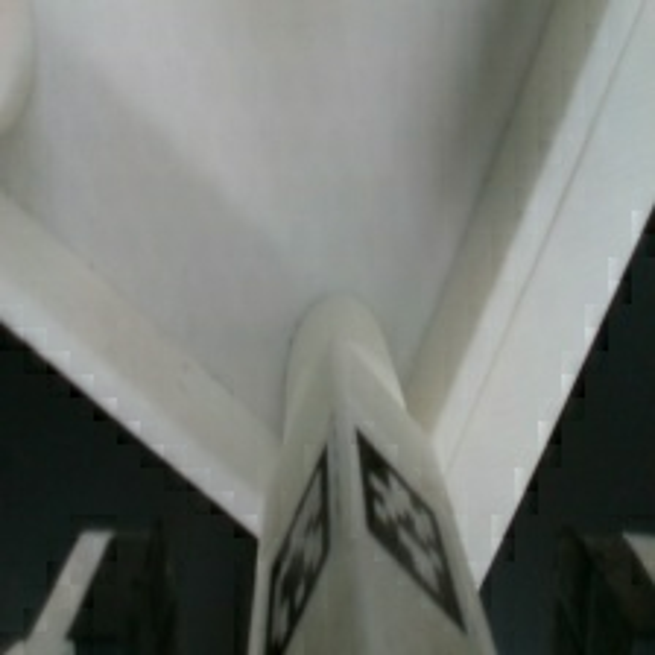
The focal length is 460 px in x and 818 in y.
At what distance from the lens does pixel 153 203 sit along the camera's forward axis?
13.5 cm

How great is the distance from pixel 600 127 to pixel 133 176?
12.4cm

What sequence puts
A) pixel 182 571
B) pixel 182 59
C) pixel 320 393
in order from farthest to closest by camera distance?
pixel 182 571
pixel 182 59
pixel 320 393

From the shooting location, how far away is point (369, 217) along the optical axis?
140mm

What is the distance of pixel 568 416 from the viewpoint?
0.156 meters

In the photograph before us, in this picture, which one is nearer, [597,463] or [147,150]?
[147,150]

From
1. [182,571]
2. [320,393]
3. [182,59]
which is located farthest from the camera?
[182,571]

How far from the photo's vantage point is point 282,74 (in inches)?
5.17

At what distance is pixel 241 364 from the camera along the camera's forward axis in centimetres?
14.6

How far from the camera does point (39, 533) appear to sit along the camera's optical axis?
0.153m

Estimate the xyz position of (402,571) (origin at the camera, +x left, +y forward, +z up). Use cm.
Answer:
(-1.1, 7.4, -2.2)

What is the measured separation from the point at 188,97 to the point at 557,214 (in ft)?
0.328

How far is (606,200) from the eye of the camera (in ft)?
0.377

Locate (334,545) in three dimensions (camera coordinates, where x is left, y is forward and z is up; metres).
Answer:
(0.000, 0.073, -0.020)

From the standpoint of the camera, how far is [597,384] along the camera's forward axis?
0.155 m

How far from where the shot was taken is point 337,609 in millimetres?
66

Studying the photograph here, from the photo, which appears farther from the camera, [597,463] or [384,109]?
[597,463]

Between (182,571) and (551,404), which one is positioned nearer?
(551,404)

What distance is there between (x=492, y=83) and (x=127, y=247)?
0.363 ft

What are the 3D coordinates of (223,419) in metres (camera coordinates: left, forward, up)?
(0.032, 0.136, -0.016)

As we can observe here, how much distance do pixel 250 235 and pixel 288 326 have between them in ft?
0.065

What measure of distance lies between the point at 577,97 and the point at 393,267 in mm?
55

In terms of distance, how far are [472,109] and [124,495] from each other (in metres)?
0.129
